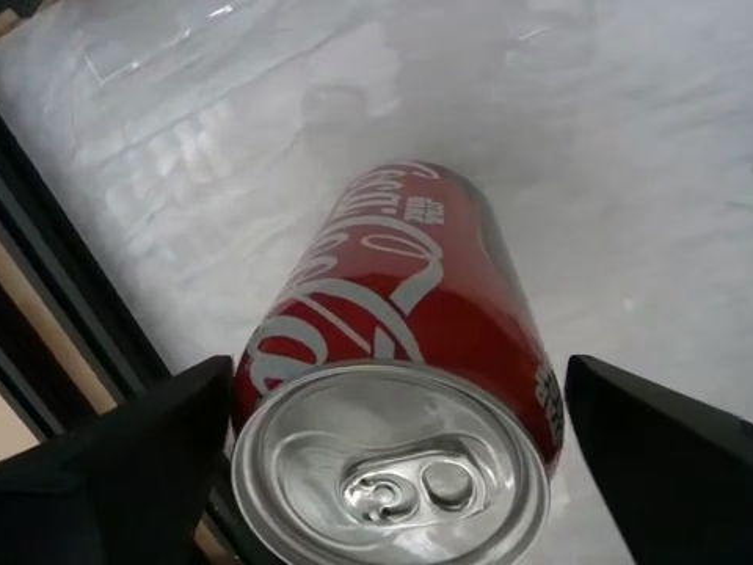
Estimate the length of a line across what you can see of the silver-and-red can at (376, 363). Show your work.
True size ≈ 5.4 cm
Edges: (240, 363), (546, 363)
Apparent size = 546 − 240 = 306 px
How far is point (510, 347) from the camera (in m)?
0.085
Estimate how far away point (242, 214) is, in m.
0.201
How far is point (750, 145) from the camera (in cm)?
16.6
